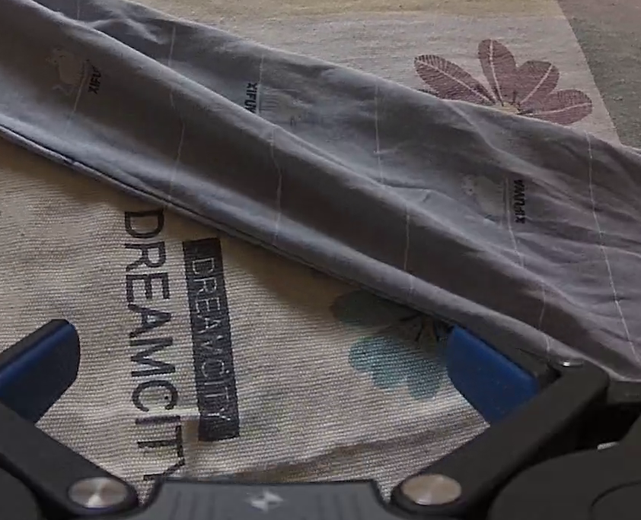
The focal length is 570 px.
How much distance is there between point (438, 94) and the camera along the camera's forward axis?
25.5 centimetres

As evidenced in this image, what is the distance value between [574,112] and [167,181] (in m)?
0.204

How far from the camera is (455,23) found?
0.277 m

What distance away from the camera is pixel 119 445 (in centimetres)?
16.7

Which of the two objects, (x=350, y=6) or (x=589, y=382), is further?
(x=350, y=6)

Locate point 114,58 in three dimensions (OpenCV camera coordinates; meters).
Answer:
(-0.085, -0.083, 0.215)

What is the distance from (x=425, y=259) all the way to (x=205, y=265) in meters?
0.082

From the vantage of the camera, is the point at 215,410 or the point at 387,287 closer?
the point at 215,410

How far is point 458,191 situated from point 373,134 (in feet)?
0.143

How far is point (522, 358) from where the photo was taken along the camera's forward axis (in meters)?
0.113

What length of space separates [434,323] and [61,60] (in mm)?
189

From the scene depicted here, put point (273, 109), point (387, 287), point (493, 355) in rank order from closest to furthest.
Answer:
1. point (493, 355)
2. point (387, 287)
3. point (273, 109)

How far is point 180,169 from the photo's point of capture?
0.212 meters

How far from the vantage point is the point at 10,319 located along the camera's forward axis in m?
0.174

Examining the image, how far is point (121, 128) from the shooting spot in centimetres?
21.5

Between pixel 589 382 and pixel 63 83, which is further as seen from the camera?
pixel 63 83

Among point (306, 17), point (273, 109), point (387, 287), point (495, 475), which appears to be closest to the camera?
point (495, 475)

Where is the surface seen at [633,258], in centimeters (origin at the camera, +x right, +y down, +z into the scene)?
(14.6, 0.3, 23.6)

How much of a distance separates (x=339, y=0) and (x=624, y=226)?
0.597ft

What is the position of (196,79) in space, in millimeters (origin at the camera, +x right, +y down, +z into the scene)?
(-53, -77, 230)

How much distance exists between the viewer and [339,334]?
200mm

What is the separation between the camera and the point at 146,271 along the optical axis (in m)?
0.194

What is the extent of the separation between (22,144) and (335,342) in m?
0.143
